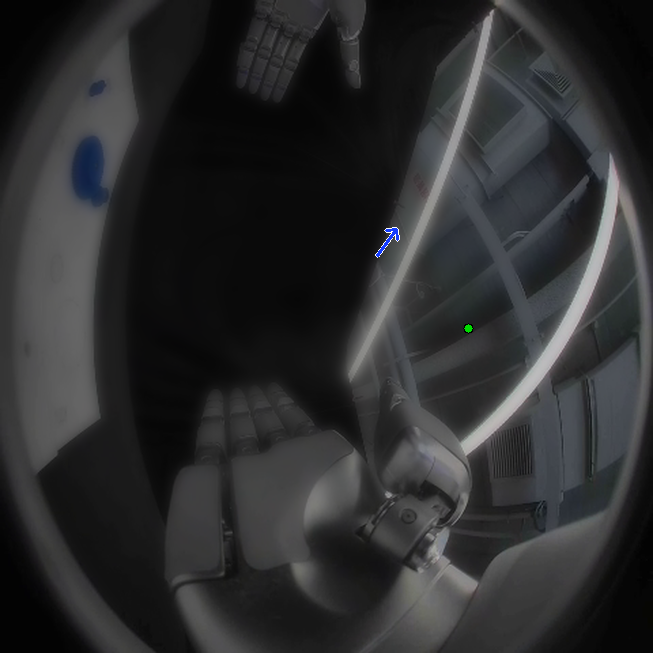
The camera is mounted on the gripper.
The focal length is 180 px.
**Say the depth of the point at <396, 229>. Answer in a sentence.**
The photo places the point at <396, 229> at a depth of 2.16 m.

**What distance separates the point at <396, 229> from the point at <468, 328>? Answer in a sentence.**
The point at <468, 328> lies at a distance from the point at <396, 229> of about 1.40 m.

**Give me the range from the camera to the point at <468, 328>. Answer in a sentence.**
The photo places the point at <468, 328> at a depth of 1.89 m.

